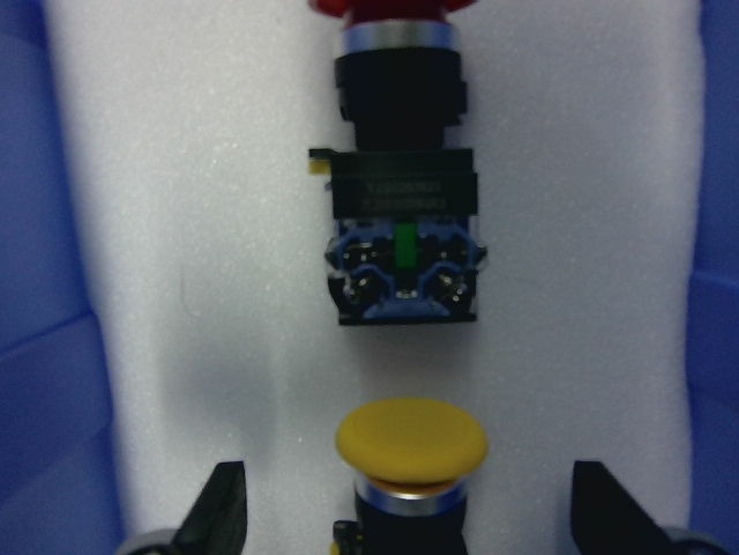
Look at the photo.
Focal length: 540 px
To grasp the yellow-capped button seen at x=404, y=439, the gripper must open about 41 mm.
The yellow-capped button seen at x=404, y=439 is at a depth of 137 mm.
